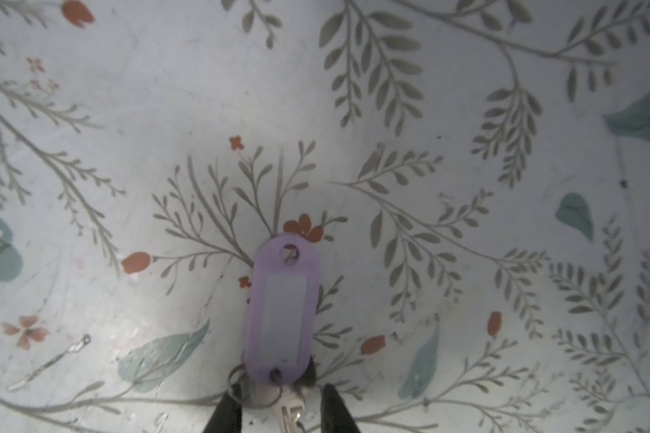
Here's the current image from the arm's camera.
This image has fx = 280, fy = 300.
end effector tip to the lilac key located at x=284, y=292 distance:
3.6 cm
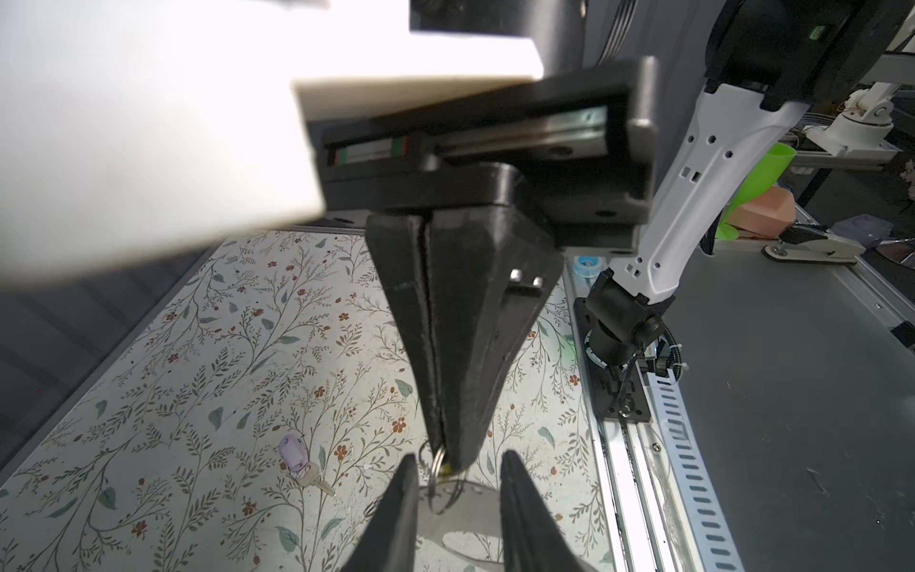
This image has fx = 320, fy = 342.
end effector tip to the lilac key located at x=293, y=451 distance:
39.4 cm
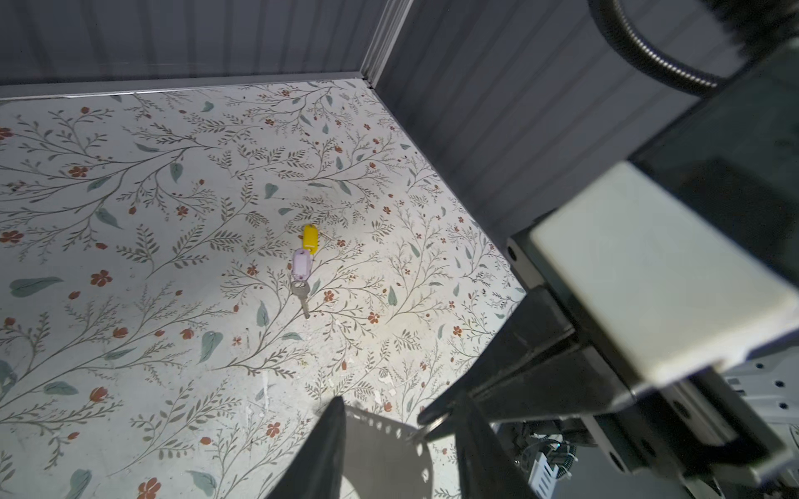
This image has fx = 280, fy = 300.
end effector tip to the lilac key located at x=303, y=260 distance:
34.8 cm
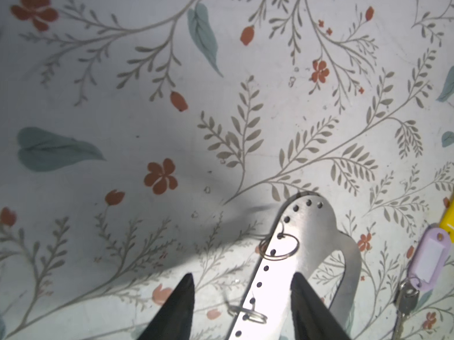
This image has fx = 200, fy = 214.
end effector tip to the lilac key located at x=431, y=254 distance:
16.2 cm
